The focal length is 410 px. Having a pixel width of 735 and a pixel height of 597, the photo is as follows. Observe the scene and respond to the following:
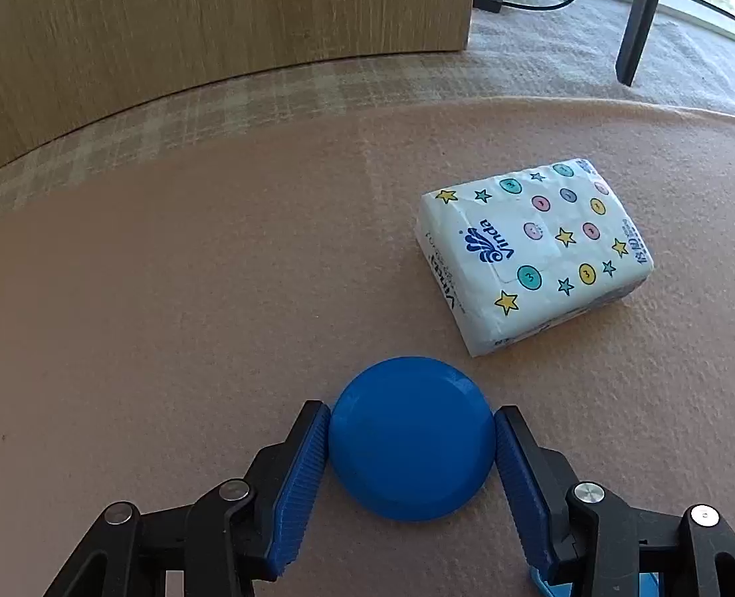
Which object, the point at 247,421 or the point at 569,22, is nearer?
the point at 247,421

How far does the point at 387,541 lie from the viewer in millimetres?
112

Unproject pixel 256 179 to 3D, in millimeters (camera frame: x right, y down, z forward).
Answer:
(-48, -50, 166)

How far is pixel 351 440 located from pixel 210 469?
0.172ft

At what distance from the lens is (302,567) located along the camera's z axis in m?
0.11

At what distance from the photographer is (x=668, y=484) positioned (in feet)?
0.37

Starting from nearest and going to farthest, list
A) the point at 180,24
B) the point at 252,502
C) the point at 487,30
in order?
1. the point at 252,502
2. the point at 180,24
3. the point at 487,30

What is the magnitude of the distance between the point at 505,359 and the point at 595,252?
48 mm

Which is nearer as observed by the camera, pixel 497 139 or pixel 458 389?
pixel 458 389

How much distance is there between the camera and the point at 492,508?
0.377 ft

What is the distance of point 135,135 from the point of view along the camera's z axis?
184mm

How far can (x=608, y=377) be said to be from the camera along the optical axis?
131 mm

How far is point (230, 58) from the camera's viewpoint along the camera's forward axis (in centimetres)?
18.7

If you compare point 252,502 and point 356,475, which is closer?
point 252,502

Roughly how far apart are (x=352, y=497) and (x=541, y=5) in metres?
0.35

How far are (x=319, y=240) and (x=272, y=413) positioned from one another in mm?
66

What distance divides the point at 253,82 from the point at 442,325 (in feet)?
0.54

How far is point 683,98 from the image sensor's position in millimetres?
209

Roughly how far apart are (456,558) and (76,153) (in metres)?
0.27

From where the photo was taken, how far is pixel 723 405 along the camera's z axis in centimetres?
12.3

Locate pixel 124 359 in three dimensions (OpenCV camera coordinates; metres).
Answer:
(-0.094, 0.022, 0.136)

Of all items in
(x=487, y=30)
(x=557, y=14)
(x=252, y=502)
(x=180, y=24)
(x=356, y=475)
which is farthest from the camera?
(x=557, y=14)

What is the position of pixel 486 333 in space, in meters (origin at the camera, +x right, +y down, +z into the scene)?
(0.034, 0.010, 0.114)
